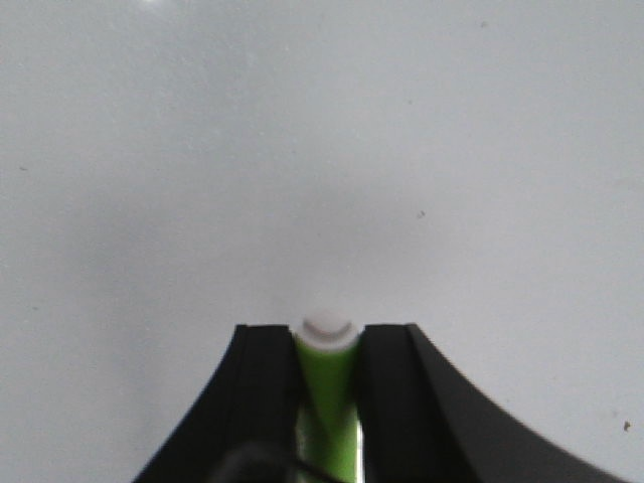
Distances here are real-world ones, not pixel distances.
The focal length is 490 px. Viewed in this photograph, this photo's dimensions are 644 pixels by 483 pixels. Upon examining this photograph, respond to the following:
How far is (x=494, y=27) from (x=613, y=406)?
6.69 inches

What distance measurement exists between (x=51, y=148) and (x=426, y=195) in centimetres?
16.2

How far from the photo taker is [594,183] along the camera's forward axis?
0.215m

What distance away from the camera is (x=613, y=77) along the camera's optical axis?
216 millimetres

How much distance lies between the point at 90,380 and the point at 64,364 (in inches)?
0.50

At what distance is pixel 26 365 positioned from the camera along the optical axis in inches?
8.33

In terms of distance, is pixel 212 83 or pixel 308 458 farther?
pixel 212 83

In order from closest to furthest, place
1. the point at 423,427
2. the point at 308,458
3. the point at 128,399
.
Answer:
the point at 423,427, the point at 308,458, the point at 128,399

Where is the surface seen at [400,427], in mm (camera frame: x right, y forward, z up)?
(14, 82, -33)

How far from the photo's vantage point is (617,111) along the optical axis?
0.216 meters

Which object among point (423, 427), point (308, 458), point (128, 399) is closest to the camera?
point (423, 427)

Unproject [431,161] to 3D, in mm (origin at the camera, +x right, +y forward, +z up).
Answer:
(49, 215, 30)

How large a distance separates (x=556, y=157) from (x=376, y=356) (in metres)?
0.157

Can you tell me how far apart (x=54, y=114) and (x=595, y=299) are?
0.244 metres

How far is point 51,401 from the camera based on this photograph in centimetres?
21.1

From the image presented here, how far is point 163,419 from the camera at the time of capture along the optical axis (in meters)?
0.212

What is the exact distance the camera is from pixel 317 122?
0.704 ft

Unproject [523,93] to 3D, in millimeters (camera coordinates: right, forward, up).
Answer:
(88, 215, 59)

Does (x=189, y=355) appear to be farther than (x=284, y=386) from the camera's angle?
Yes

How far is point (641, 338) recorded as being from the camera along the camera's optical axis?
21.4cm

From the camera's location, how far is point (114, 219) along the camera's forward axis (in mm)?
213

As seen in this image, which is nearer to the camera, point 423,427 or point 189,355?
point 423,427

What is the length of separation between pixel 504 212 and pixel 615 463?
0.383ft
